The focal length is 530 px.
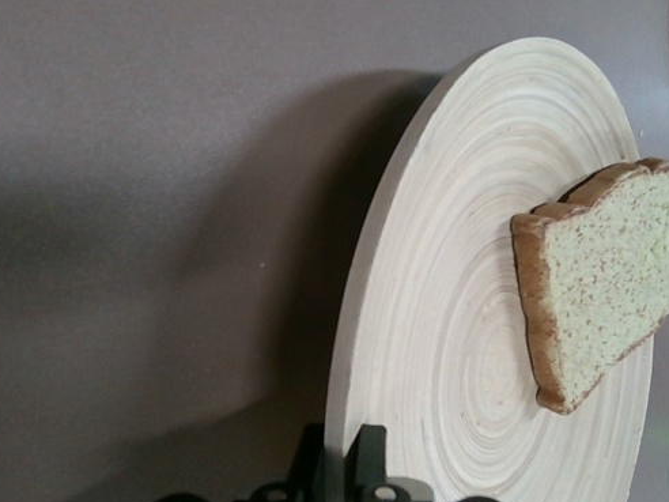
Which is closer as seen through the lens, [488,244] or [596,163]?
[488,244]

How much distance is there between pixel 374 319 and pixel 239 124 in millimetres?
77

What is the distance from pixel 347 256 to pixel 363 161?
0.039 m

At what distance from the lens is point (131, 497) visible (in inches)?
5.99

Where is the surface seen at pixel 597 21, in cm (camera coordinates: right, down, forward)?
(19.0, -16.6, 37.2)

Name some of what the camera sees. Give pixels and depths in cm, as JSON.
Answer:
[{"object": "plate", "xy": [480, 395], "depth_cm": 24.4}]

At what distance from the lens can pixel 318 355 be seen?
0.199 metres

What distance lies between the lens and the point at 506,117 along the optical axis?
21.5cm

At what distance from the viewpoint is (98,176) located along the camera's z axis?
0.481 feet

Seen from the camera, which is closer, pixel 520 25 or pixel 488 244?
pixel 488 244

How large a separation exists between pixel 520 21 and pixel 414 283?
19.5 centimetres

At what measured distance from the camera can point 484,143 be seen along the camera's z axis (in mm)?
209

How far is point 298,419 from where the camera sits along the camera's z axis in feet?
0.631

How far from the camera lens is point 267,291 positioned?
0.183 m

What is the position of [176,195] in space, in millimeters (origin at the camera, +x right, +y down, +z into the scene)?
(-47, -16, 161)

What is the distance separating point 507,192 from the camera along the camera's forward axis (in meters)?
0.238

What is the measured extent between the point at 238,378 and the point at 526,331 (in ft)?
0.540

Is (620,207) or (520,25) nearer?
(620,207)
